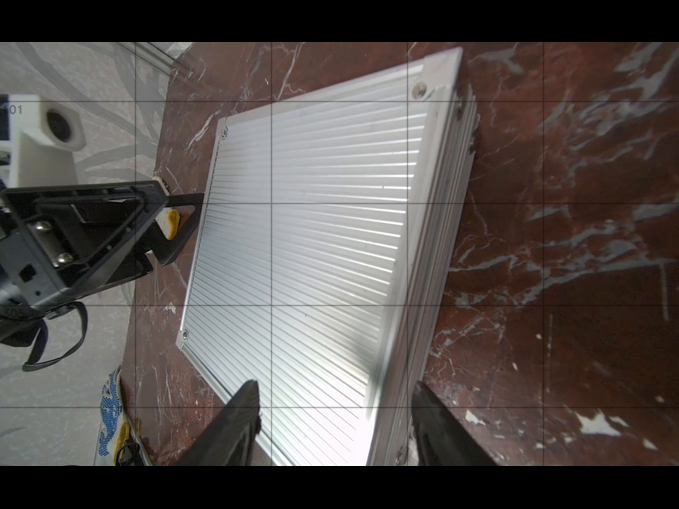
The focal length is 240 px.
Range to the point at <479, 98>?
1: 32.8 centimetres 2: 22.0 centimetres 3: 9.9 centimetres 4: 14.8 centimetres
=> 4
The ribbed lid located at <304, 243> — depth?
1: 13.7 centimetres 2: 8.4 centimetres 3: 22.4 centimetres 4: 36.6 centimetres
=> 1
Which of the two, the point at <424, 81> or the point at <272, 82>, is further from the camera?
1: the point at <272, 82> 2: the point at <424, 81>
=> 1
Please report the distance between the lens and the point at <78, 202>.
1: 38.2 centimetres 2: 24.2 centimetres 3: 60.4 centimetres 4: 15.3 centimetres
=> 4
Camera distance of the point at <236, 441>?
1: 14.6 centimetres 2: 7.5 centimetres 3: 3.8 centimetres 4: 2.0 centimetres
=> 2
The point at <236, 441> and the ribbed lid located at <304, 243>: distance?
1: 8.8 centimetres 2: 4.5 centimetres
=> 1
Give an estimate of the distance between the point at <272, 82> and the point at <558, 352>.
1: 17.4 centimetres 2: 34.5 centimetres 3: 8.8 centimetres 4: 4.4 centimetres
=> 2
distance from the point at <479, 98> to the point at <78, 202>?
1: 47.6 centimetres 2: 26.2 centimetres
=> 2
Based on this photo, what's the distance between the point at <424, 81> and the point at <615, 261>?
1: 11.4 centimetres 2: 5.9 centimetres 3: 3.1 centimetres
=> 1
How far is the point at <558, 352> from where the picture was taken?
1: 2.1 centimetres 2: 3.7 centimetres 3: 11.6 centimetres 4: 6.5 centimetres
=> 3
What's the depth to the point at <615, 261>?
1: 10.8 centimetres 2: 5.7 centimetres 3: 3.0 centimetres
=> 1
